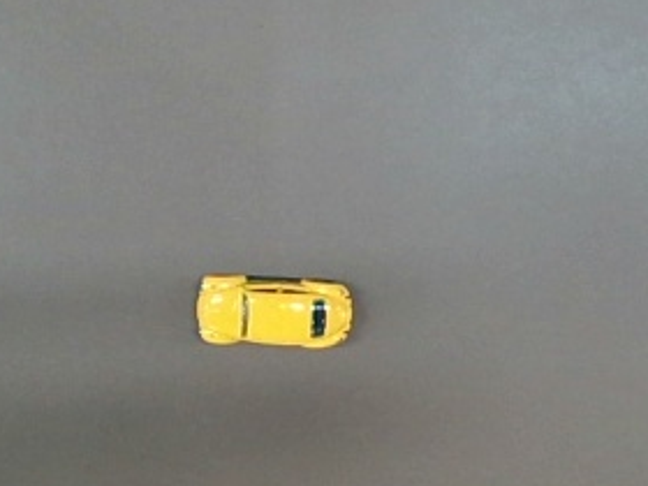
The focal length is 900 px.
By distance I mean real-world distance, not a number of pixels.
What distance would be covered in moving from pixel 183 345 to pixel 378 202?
0.568 feet

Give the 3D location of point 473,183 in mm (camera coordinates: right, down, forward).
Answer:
(104, -41, 613)

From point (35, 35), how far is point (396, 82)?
0.832 ft

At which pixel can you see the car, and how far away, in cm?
[271,311], 60.3 cm

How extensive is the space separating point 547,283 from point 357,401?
0.519 feet

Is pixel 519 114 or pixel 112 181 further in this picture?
pixel 112 181

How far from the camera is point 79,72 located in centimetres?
64.4

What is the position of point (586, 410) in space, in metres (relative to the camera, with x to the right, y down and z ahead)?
(0.185, 0.118, 0.615)

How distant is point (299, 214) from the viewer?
0.633 metres

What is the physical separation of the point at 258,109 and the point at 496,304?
0.214 m

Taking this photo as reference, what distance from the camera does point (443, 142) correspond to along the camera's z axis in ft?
2.014

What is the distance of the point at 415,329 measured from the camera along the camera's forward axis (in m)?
0.628

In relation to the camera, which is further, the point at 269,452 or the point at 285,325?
the point at 269,452

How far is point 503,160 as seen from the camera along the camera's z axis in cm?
60.9

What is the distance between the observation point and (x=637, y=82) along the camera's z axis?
592mm

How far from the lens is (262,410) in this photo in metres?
0.649

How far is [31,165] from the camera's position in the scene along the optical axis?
0.655 metres
